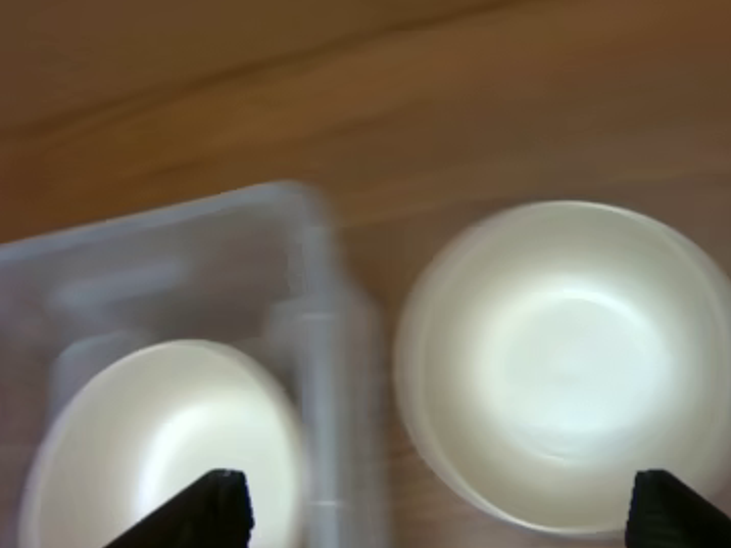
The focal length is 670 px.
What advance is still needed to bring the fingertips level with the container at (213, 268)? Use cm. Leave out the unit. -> 28.4
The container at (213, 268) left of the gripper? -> yep
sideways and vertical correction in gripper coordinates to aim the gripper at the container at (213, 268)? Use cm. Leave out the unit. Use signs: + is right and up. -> -12.9, -9.4
